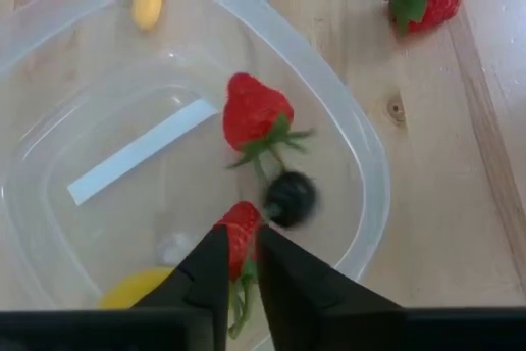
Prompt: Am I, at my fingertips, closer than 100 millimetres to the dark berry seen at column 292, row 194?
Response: Yes.

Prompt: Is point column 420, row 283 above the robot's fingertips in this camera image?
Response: No.

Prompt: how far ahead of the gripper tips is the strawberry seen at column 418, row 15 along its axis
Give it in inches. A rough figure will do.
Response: About 3 inches.

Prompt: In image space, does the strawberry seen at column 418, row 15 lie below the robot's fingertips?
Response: No.

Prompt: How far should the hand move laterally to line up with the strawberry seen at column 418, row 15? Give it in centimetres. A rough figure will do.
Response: 9 centimetres right.

